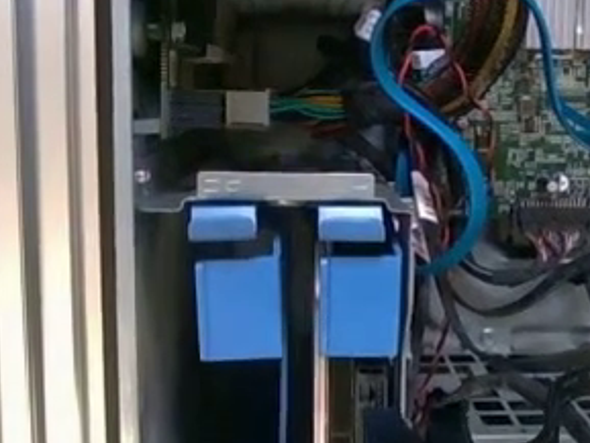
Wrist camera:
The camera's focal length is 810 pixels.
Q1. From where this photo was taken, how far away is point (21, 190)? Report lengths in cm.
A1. Looks like 35.3 cm.

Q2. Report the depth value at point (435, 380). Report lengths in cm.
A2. Estimated at 32.9 cm.

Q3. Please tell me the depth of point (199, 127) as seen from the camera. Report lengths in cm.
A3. Maybe 21.7 cm.

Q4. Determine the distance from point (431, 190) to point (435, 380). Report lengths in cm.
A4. It's about 9.2 cm.

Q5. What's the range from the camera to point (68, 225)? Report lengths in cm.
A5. Roughly 35.5 cm.

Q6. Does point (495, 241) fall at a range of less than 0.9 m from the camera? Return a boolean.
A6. True

